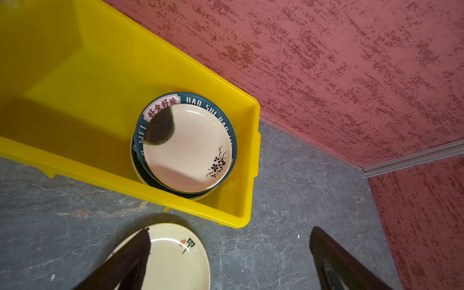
Along the tool axis, the cream floral plate @ (187, 148) sits beyond the tool tip by two hundred three millimetres.
With the gripper as reference, the cream floral plate @ (187, 148) sits to the left.
